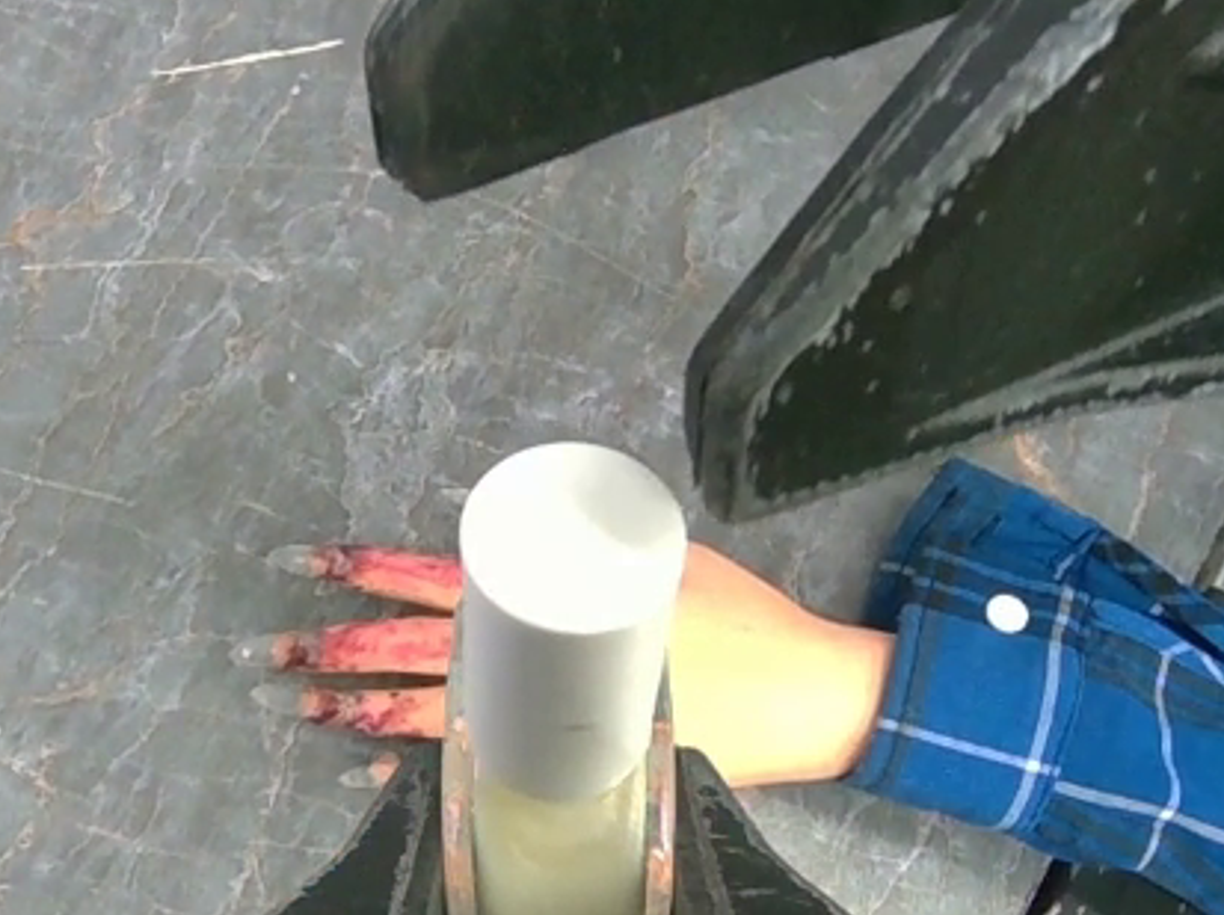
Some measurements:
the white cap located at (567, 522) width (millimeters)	15
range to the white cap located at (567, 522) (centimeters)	9
